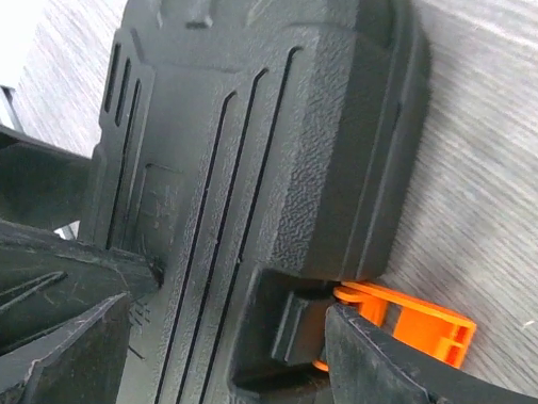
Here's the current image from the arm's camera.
How far are the pincers' tips from the orange latch? 72 mm
